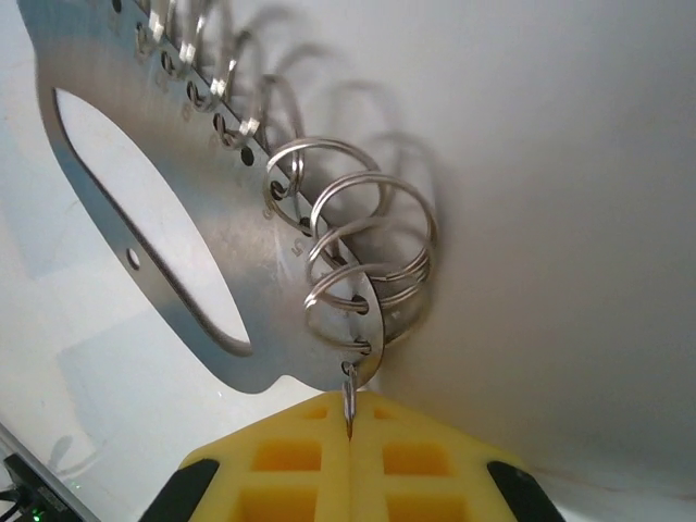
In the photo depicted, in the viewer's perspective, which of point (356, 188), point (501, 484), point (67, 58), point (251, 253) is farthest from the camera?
point (67, 58)

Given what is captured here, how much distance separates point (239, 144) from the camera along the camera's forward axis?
0.302 ft

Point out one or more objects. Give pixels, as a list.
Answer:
- keyring (317, 207)

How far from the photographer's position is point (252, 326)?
0.115 m

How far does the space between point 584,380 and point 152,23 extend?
11.4 centimetres

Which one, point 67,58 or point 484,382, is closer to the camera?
point 484,382

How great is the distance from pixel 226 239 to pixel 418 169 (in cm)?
5.5

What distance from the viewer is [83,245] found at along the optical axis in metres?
0.163

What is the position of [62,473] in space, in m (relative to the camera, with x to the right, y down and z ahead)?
(-0.226, 0.170, 0.338)

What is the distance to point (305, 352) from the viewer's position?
0.343 feet

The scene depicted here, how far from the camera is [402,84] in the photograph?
70mm

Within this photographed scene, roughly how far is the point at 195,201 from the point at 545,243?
0.274 feet

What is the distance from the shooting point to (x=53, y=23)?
0.396 ft

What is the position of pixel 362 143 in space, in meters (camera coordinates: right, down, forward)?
(0.003, -0.022, 0.078)

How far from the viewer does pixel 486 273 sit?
0.241 ft

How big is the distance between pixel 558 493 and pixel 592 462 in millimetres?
11

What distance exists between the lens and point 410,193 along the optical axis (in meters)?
0.074

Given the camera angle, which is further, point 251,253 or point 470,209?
point 251,253
